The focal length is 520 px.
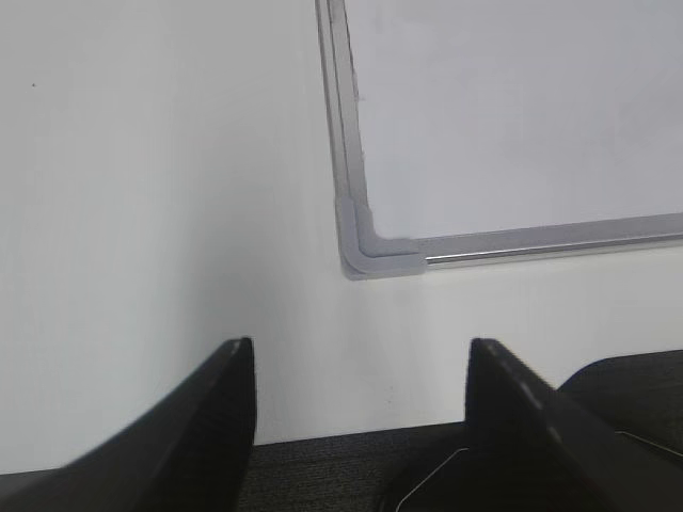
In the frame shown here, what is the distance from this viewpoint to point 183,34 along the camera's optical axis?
35.8 cm

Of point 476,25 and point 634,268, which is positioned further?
point 476,25

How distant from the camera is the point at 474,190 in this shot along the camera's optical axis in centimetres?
31.9

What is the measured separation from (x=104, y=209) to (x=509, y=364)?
28.6cm

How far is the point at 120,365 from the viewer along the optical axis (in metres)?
0.299

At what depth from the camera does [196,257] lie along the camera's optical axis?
0.315 m

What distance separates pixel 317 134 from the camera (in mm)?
336

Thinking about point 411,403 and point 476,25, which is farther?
point 476,25

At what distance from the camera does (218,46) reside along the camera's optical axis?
1.164 feet

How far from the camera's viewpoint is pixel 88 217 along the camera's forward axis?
0.323 metres

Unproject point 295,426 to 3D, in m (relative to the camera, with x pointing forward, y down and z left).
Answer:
(0.289, 0.103, 0.026)

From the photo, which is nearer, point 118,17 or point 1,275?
point 1,275

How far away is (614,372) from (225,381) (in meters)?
0.256

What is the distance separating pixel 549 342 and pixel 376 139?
0.518 ft

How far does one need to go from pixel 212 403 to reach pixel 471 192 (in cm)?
24.6

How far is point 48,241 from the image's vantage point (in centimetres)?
31.9

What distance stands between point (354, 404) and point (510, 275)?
117 mm

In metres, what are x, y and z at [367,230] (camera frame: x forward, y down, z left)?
(0.311, -0.005, -0.015)

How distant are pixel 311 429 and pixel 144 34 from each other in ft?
0.912

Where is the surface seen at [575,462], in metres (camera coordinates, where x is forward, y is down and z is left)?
(0.080, 0.034, -0.035)

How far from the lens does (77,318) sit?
1.005ft
